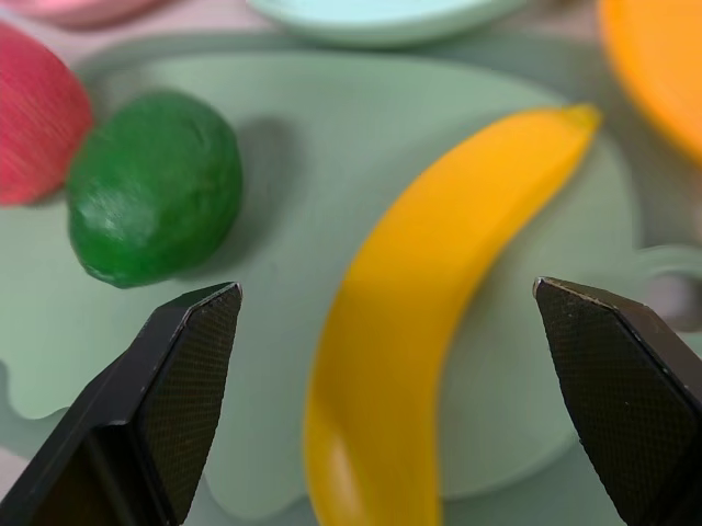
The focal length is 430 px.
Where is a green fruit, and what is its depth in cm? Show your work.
Location: (155, 178)
Endpoints: (142, 97), (165, 278)
Apparent span = √((165 − 142)² + (278 − 97)²) = 182 px
Actual span ≈ 6.2 cm
Distance = focal length × actual span / apparent span = 430 × 6.2 / 182 = 14.6 cm
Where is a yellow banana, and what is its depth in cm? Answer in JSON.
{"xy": [410, 282], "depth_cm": 12.2}
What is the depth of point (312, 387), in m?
0.12
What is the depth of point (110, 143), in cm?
14.0
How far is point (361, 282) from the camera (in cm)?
12.5
